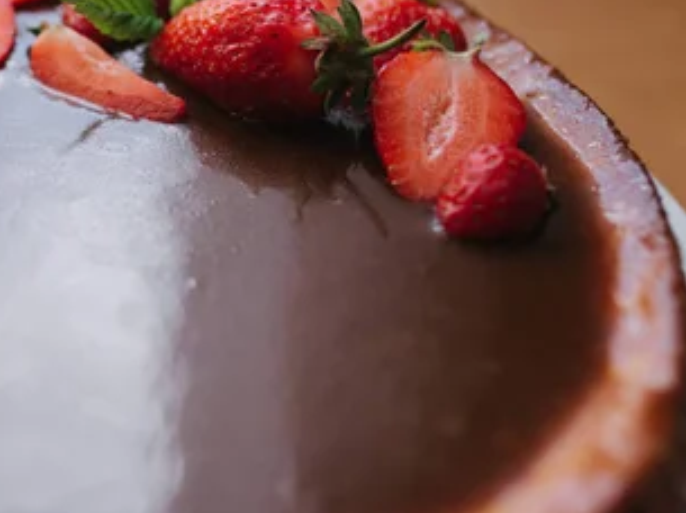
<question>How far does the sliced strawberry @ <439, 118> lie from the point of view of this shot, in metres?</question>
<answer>I'd estimate 0.405 metres.</answer>
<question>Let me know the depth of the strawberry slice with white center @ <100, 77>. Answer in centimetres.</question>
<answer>42.7 centimetres from the camera.</answer>
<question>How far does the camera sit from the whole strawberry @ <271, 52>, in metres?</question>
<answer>The depth is 0.409 metres.</answer>
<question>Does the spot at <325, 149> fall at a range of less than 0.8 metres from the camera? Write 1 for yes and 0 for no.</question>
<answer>1</answer>
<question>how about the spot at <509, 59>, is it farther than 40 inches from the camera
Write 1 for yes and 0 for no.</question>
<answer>0</answer>
